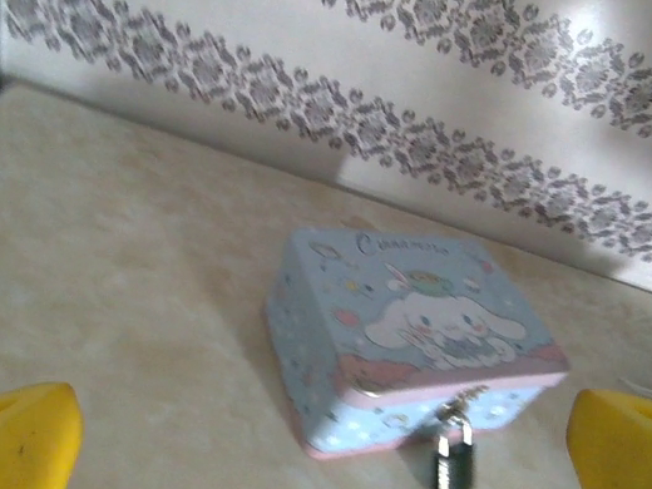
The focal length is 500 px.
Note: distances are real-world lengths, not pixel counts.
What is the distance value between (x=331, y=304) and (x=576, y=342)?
1.047 feet

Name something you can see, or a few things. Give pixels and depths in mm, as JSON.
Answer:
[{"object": "tin", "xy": [416, 335], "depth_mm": 296}, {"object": "padlock", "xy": [454, 467], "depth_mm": 295}]

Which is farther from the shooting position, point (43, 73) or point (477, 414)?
point (43, 73)

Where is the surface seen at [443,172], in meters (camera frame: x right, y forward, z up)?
(0.130, 0.549, 0.080)

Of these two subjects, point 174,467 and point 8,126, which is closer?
point 174,467

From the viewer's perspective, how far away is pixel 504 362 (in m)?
0.31

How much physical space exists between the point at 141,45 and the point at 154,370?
33.1cm

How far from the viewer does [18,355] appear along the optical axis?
27.4 cm

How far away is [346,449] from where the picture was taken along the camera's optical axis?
29.5 centimetres

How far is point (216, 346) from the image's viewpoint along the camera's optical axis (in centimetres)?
32.8

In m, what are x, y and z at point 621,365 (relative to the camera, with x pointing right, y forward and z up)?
(0.289, 0.484, -0.118)

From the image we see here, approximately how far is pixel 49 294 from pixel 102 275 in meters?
0.04

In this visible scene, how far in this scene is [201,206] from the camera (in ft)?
1.43

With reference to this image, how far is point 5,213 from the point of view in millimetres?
347

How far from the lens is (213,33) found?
1.527 feet

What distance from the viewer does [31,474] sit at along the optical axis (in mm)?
79

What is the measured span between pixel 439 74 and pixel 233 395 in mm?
360

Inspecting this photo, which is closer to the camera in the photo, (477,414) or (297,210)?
(477,414)
